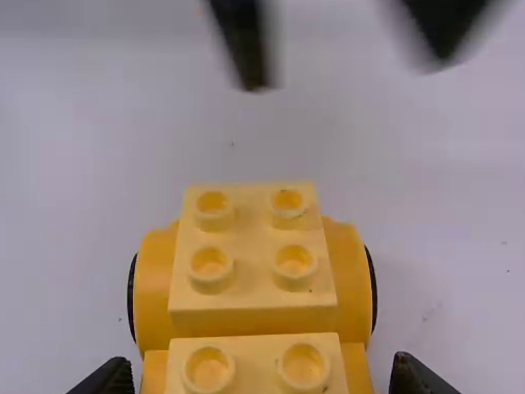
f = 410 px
width of the yellow-orange block at pixel x=252, y=270 in scene: 3.1 cm
depth reading for the yellow-orange block at pixel x=252, y=270: 8.1 cm
